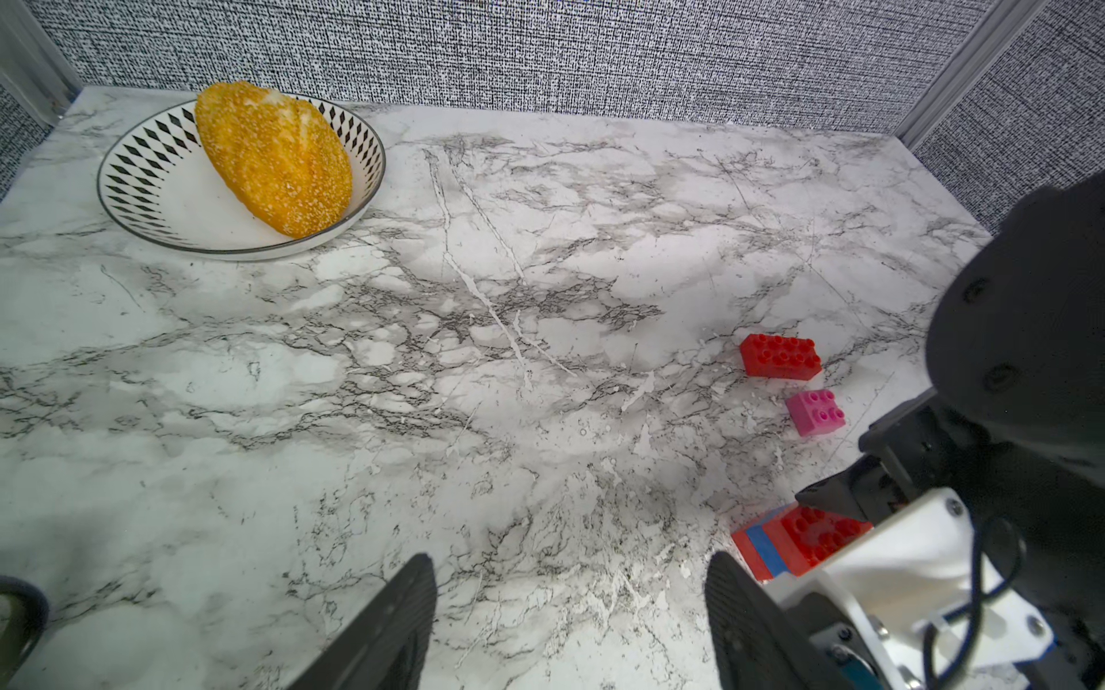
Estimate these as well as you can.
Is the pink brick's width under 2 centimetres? No.
